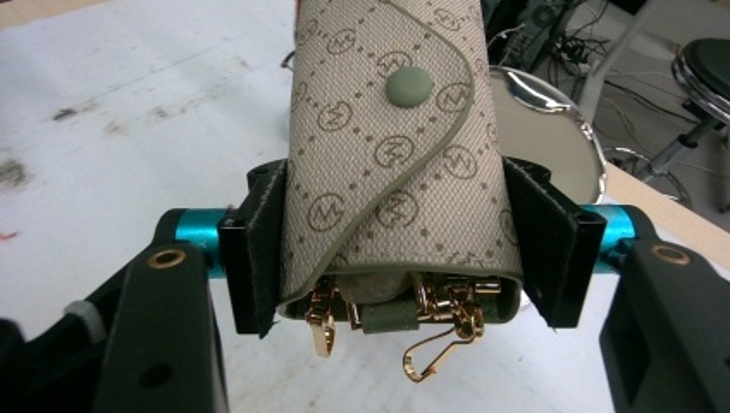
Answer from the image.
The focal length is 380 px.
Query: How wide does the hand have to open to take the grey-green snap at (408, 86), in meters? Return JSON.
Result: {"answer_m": 0.012}
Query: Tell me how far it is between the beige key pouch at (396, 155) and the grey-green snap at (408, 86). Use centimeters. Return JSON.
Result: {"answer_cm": 1.8}
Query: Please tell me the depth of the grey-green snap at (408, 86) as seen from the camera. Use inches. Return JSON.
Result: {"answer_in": 3.6}
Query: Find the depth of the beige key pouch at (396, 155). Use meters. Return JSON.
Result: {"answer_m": 0.089}
